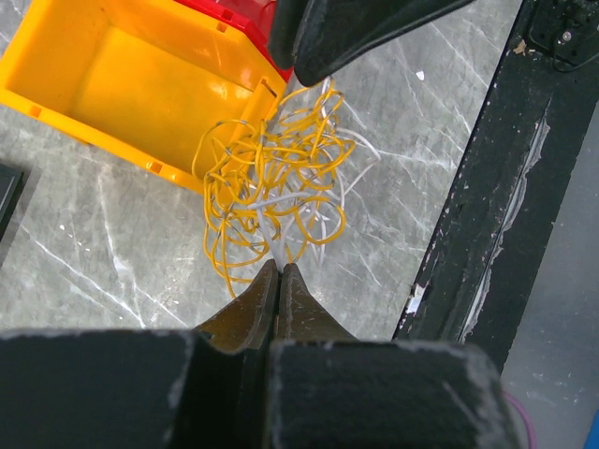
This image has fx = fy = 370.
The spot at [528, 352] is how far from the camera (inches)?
14.7
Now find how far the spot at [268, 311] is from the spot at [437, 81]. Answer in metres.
0.357
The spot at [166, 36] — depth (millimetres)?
302
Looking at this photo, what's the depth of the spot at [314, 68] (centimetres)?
14.3
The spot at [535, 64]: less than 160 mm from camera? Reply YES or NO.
NO.
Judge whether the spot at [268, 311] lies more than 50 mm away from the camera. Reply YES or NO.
YES.
